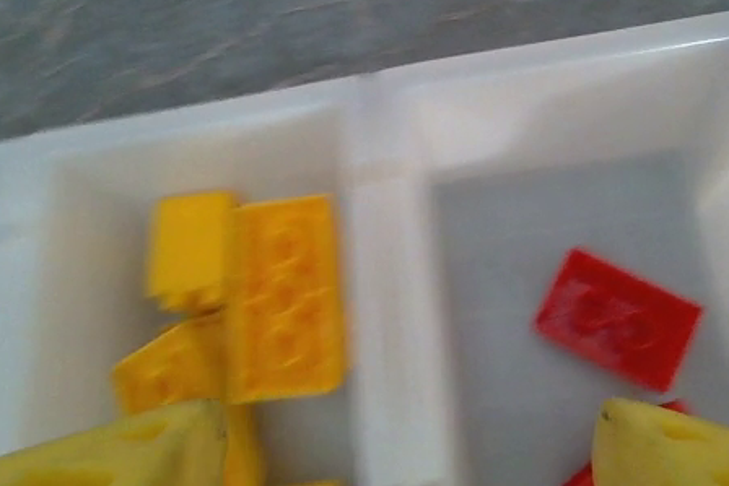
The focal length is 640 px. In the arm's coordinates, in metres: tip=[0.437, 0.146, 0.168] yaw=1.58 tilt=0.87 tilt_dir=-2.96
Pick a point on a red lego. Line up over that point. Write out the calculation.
Red lego: at (627, 325)
Where the gripper would land: (492, 447)
Error right in the image ~ 0.049 m
Error up in the image ~ 0.038 m
Image right, in the arm's axes = (cos(yaw), sin(yaw)) = (cos(1.58), sin(1.58)) = (-0.009, 1.000)
Image up, in the arm's axes = (-sin(yaw), cos(yaw)) = (-1.000, -0.009)
Move = error right * image right + error up * image up = 0.049 * (-0.009, 1.000) + 0.038 * (-1.000, -0.009) = (-0.038, 0.049) m
Target = tip + move = (0.437, 0.146) + (-0.038, 0.049) = (0.399, 0.195) m
Length of the move = sqrt((-0.038)**2 + 0.049**2) = 0.062 m
Already lined up (within 0.02 m)? 0.062 >= 0.02, so no
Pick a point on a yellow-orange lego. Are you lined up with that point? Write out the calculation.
Yellow-orange lego: at (288, 351)
Where the gripper would land: (492, 447)
Error right in the image ~ -0.057 m
Error up in the image ~ 0.028 m
Image right, in the arm's axes = (cos(yaw), sin(yaw)) = (cos(1.58), sin(1.58)) = (-0.009, 1.000)
Image up, in the arm's axes = (-sin(yaw), cos(yaw)) = (-1.000, -0.009)
Move = error right * image right + error up * image up = -0.057 * (-0.009, 1.000) + 0.028 * (-1.000, -0.009) = (-0.027, -0.057) m
Target = tip + move = (0.437, 0.146) + (-0.027, -0.057) = (0.410, 0.089) m
Length of the move = sqrt((-0.027)**2 + (-0.057)**2) = 0.063 m
Lined up (within 0.02 m)? 0.063 >= 0.02, so no
